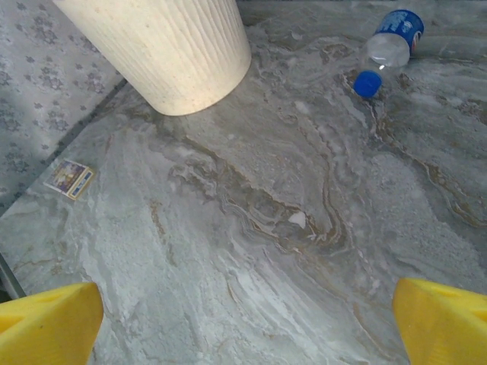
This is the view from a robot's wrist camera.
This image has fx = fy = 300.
Question: Need the blue-capped bottle seen at column 388, row 51's length. Measure in cm.
Answer: ~12.1 centimeters

Question: gripper aperture needed for the blue cap seen at column 367, row 83? Measure in cm.
Answer: ~3.0 centimeters

Question: Jaw opening for the blue-capped bottle seen at column 388, row 51? Measure in cm.
Answer: ~5.7 centimeters

Question: How far does the blue-capped bottle seen at column 388, row 51 lie from the point of view of this shot? Measure in cm.
Answer: ~37.5 centimeters

Question: Quick one: depth of the blue cap seen at column 367, row 83? Measure in cm.
Answer: ~37.0 centimeters

Question: What is the Euclidean distance between the blue-capped bottle seen at column 388, row 51 and the blue cap seen at column 367, row 83? Measure in cm.
Answer: ~5.2 centimeters

